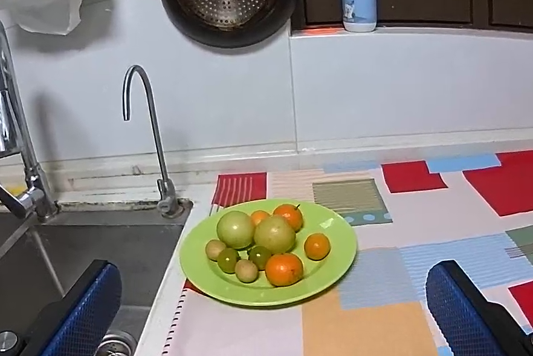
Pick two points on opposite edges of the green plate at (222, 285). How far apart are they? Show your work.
True size ≈ 22.0 cm
Edge pixels: (181, 263), (356, 242)
Apparent size = √((356 − 181)² + (263 − 242)²) = 176 px
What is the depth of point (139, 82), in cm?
63.4
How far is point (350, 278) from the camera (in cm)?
41.3
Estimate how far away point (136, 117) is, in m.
0.66
